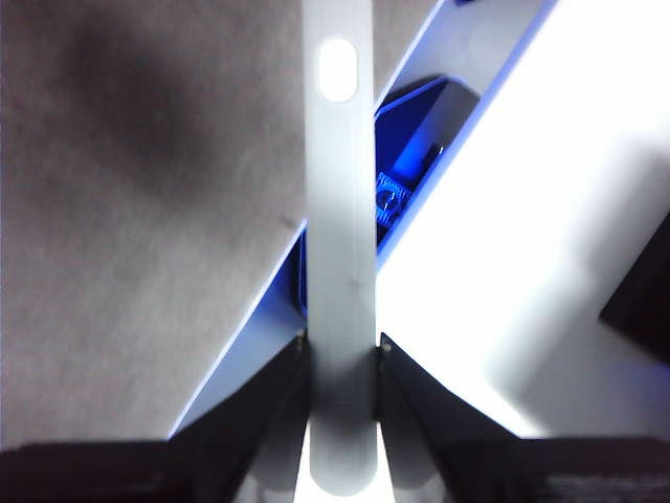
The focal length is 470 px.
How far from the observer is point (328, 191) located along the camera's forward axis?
114mm

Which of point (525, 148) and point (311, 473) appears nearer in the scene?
point (311, 473)

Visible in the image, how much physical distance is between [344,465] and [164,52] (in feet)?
0.681

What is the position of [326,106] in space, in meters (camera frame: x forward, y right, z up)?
(0.113, -0.004, 0.035)

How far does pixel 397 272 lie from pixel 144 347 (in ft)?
0.458

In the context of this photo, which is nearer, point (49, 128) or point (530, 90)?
point (49, 128)

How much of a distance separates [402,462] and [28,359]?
22.5 centimetres

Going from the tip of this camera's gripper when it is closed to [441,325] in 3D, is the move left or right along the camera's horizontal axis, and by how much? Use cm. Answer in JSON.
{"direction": "right", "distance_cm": 5.6}

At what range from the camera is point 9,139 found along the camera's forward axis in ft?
0.748

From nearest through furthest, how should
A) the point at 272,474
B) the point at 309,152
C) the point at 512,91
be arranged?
the point at 272,474, the point at 309,152, the point at 512,91

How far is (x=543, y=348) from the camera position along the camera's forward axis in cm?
27.8

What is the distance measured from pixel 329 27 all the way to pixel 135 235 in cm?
17.1

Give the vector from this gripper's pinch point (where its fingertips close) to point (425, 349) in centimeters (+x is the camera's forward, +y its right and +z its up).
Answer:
(13.7, 4.7, -2.8)

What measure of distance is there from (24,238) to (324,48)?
20.0 centimetres

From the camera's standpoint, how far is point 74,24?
0.735 ft

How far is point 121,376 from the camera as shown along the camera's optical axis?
0.823 feet

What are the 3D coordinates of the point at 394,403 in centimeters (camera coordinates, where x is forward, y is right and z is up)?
(10.4, 1.1, -3.3)

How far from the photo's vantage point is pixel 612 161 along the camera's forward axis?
269 millimetres

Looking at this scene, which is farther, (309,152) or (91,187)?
(91,187)

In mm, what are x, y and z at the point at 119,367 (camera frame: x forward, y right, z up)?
(250, -117, -60)

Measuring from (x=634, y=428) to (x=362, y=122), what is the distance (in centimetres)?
28.5

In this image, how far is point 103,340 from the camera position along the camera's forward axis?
0.247 metres

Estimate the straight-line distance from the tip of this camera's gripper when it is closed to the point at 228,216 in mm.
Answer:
137

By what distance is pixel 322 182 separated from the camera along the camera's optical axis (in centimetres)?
11.4

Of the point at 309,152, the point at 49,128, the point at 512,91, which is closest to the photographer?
the point at 309,152

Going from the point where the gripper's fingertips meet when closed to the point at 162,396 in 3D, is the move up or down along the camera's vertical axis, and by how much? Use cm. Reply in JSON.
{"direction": "down", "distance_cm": 5.0}

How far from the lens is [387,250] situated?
0.871ft
